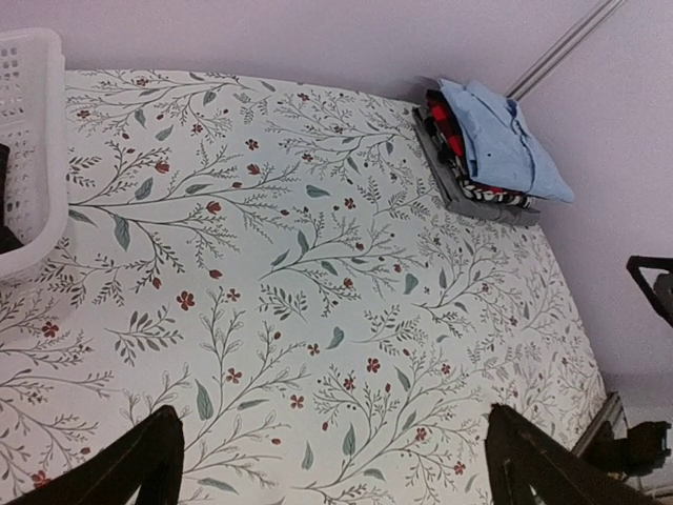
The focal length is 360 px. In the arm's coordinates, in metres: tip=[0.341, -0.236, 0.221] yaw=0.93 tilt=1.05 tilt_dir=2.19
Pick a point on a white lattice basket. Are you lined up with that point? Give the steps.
White lattice basket: at (34, 116)
Where the gripper would land if it went straight down: (212, 429)
Error right in the picture: about -0.259 m
Error up in the picture: about 0.260 m
Picture right, in the arm's axes = (cos(yaw), sin(yaw)) = (cos(0.93), sin(0.93)) = (0.598, 0.802)
Picture up, in the arm's axes = (-sin(yaw), cos(yaw)) = (-0.802, 0.598)
Move = error right * picture right + error up * picture up = -0.259 * (0.598, 0.802) + 0.260 * (-0.802, 0.598) = (-0.363, -0.052) m
Target = tip + move = (0.341, -0.236) + (-0.363, -0.052) = (-0.022, -0.288) m
Length of the move = sqrt((-0.363)^2 + (-0.052)^2) = 0.367 m
Lined up (within 0.02 m)? 0.367 >= 0.02, so no
